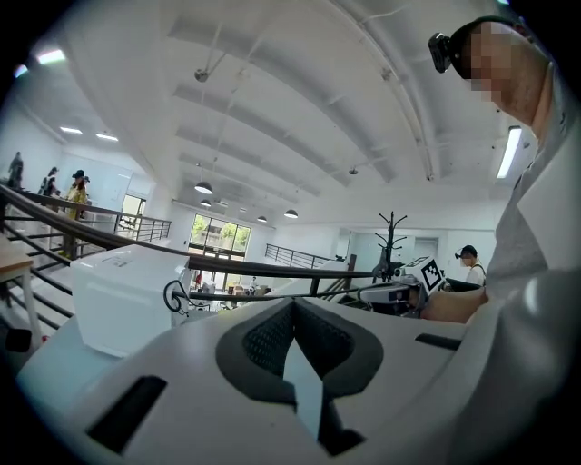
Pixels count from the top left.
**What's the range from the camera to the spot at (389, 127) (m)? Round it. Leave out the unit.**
1.9

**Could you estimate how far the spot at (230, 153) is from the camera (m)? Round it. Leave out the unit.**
3.6

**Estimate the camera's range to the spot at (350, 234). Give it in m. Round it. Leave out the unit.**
5.4

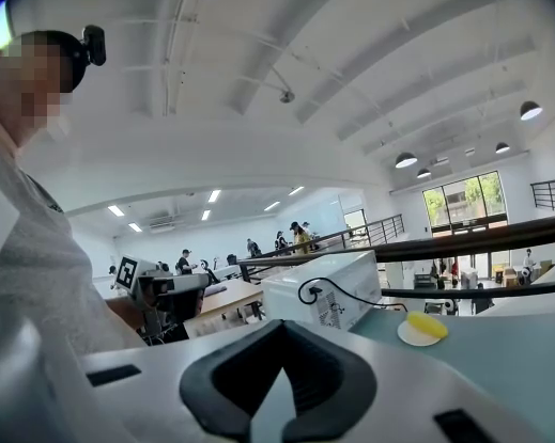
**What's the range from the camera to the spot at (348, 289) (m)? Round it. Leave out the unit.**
0.5

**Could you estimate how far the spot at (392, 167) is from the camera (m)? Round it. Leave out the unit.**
5.7

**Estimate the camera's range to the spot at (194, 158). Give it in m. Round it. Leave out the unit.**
2.2

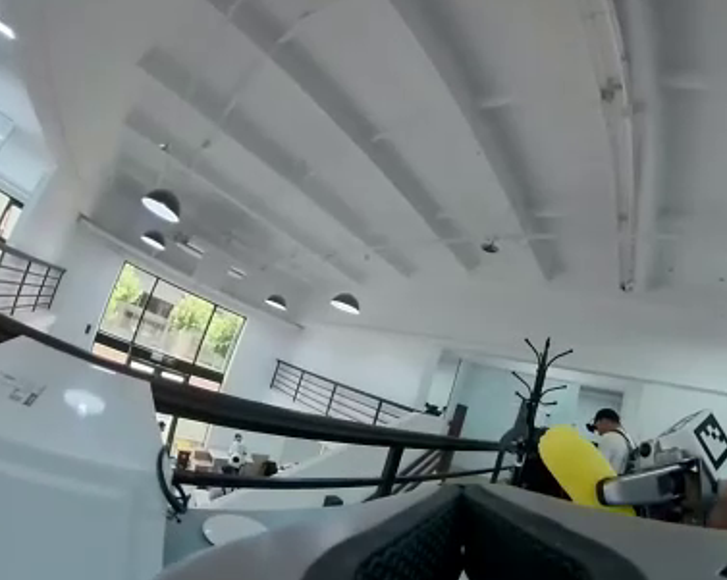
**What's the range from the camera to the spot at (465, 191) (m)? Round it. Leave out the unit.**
3.5

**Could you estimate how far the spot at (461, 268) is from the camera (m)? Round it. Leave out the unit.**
5.0

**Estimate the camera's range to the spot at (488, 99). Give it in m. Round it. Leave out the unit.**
2.3

